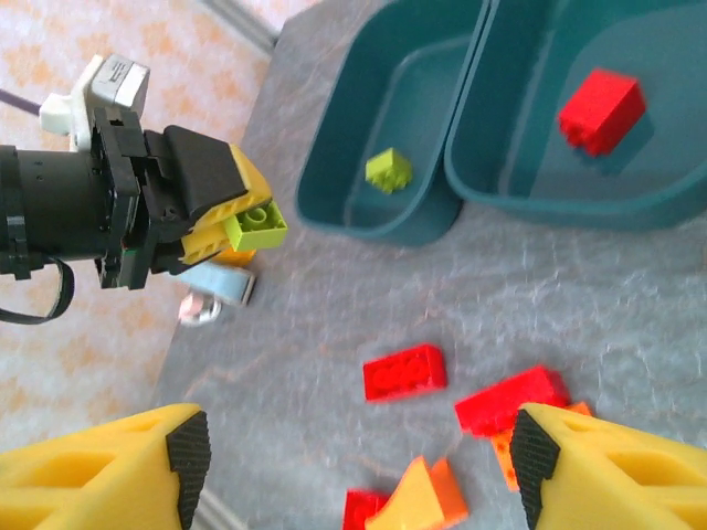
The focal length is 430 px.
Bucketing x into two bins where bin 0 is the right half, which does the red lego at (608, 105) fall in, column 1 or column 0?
column 0

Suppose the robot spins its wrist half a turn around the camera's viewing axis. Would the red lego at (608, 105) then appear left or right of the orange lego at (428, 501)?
left

